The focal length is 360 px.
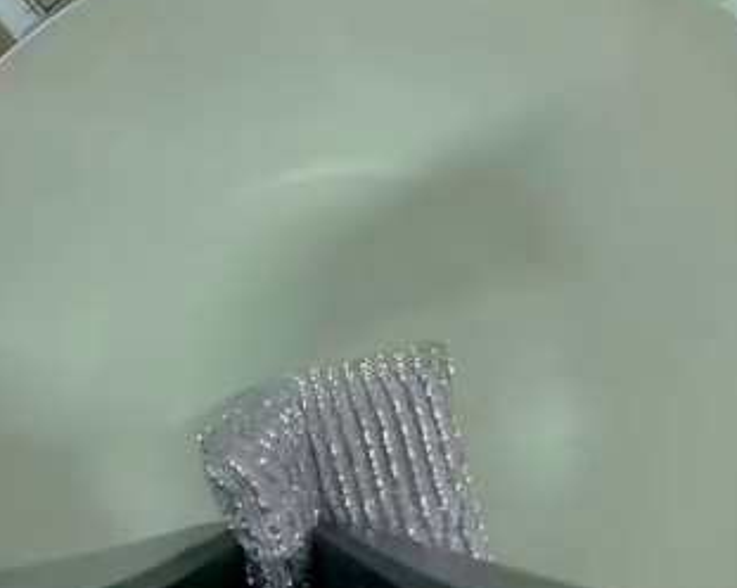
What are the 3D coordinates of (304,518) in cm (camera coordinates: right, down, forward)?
(-1.6, 6.2, 8.6)

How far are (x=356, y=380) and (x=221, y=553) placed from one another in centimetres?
6.4

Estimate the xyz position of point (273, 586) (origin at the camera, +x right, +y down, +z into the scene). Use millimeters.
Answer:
(-23, 81, 76)

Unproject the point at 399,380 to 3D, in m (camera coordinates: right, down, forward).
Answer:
(0.010, 0.028, 0.115)

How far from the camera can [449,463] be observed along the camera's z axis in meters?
0.112

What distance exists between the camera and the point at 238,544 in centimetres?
7.4

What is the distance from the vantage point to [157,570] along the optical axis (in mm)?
52

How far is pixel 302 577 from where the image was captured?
0.079 metres

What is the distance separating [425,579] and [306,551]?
0.133 feet

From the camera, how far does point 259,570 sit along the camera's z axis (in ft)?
0.246

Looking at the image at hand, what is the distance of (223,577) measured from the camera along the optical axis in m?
0.066

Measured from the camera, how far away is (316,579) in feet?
0.258

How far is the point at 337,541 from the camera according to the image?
77 mm

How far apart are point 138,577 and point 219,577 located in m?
0.022

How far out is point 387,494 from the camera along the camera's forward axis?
102 mm
